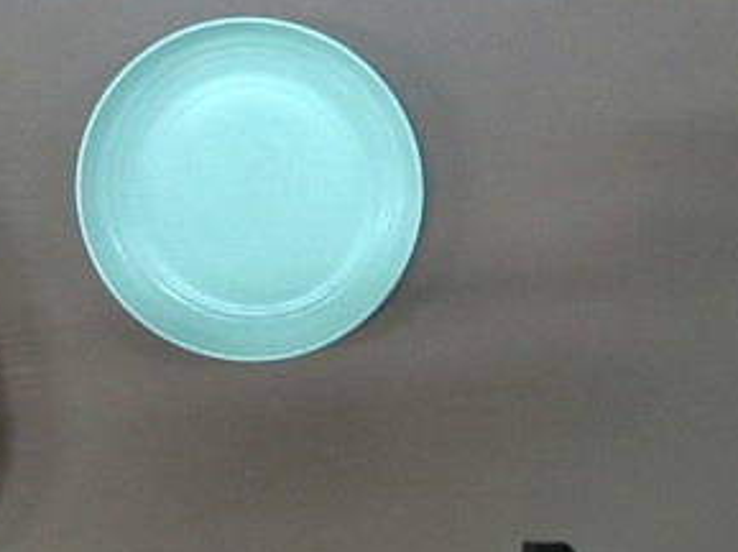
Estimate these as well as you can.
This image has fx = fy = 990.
- the point at (445, 198) distance from lens: 23.1 in
- the point at (552, 338) observed depth: 23.9 in
- the point at (49, 351) camera distance: 23.7 in
- range to the point at (716, 85): 22.6 in
- the point at (187, 384) depth estimate: 24.0 in
